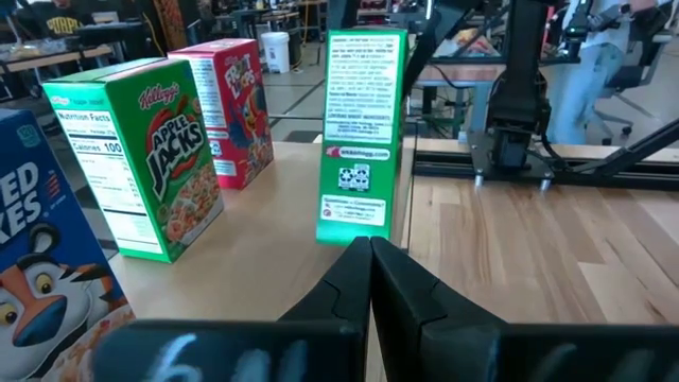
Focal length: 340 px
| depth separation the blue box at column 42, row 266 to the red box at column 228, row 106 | 14.9 centimetres |
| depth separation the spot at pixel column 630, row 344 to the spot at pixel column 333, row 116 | 15.5 centimetres |
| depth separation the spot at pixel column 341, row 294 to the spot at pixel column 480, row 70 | 145.6 centimetres |
